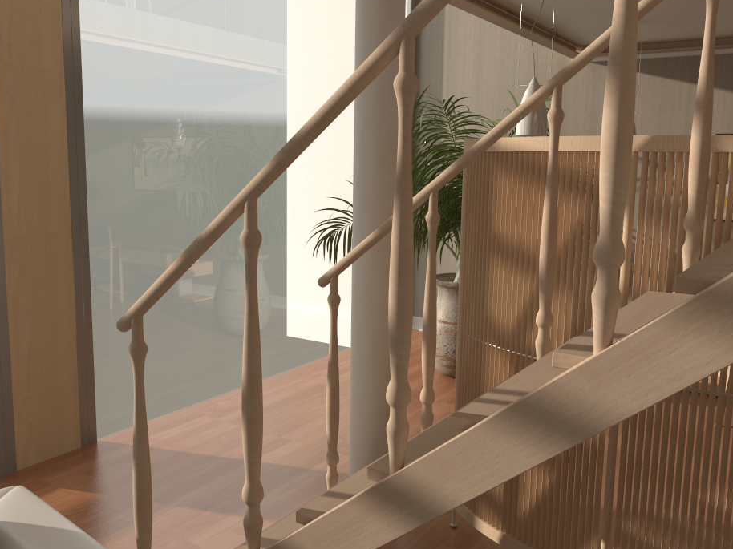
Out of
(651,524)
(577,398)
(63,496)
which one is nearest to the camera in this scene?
(577,398)

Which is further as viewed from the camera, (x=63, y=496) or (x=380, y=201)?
(x=63, y=496)

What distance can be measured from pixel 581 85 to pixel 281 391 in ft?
11.0

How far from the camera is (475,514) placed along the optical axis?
2858 millimetres

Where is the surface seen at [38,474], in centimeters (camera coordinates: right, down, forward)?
(-161, 98, 352)

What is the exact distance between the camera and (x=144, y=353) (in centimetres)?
197

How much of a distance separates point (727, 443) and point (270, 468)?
220cm

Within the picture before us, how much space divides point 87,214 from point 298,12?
2220 mm

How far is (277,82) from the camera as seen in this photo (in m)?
4.90

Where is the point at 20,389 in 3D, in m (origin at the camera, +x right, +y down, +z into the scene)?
(-1.70, 0.56, 3.53)

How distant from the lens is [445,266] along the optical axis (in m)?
6.49

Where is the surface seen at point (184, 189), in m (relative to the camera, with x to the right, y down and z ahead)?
(-1.10, -0.51, 4.30)

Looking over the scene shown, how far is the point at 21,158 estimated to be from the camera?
341 cm

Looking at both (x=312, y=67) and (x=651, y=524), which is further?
(x=312, y=67)

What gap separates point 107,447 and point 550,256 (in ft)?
8.99

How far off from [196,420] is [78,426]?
691 millimetres

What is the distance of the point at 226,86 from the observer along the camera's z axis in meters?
4.50

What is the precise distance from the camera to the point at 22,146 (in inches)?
134

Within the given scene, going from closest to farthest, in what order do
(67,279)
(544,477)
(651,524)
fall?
(651,524)
(544,477)
(67,279)

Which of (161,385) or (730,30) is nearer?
(161,385)

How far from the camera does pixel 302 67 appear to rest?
5.11 metres

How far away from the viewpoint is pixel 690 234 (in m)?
2.01

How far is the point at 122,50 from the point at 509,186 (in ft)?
7.86
